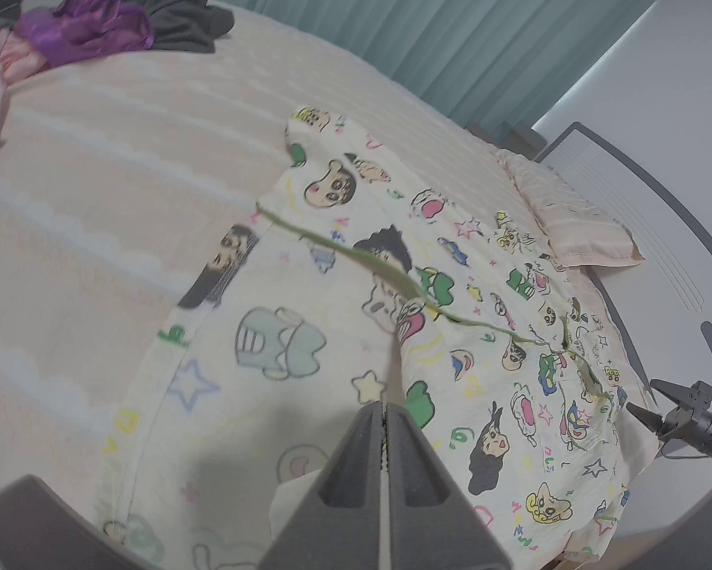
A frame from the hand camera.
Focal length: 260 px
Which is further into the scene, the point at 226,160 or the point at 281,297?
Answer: the point at 226,160
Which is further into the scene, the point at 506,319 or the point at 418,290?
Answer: the point at 506,319
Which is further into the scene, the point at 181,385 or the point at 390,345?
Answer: the point at 390,345
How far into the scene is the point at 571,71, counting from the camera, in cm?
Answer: 91.6 cm
